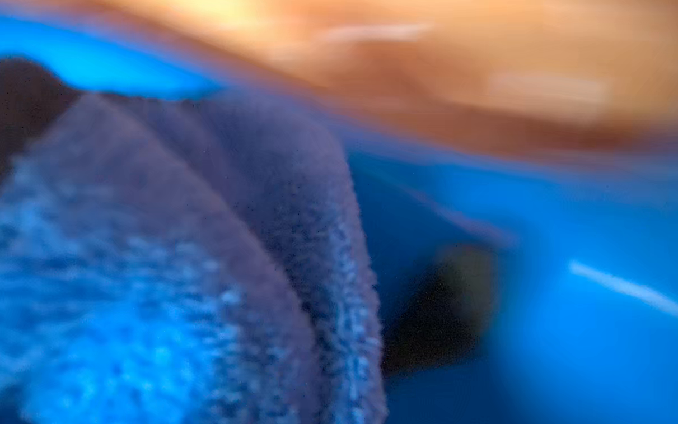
i need the depth for the point at (x=562, y=1)
[mm] Use a full sentence.
The camera is separated from the point at (x=562, y=1) by 116 mm.
From where this photo was taken, how far away is the point at (x=674, y=10)? [mm] Use a full sentence.
As far as I can tell, the point at (x=674, y=10) is 112 mm from the camera.
How far away does the point at (x=651, y=67) sit from the point where this was shot? [mm] Use a full sentence.
From where the picture was taken, the point at (x=651, y=67) is about 109 mm away.
